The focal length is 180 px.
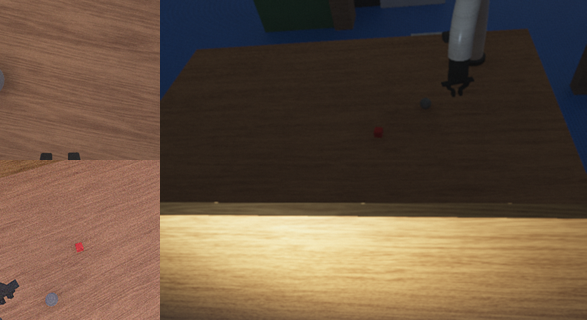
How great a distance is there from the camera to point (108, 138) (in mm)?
248

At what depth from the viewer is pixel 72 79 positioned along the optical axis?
0.757 ft

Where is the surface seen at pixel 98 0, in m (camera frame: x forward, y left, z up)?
(0.221, -0.022, 0.095)

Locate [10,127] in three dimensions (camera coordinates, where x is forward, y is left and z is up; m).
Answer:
(0.230, 0.095, -0.065)

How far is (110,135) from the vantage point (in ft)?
0.813

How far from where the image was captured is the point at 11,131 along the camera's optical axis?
231 mm

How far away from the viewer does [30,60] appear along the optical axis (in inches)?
8.70

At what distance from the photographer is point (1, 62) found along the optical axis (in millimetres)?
217

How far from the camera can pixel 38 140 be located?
0.237 meters

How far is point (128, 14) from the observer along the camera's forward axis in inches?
8.97

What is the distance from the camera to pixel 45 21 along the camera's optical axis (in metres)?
0.217

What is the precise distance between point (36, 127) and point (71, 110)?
0.053 metres

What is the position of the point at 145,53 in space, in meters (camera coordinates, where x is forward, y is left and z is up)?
(0.237, -0.082, 0.033)
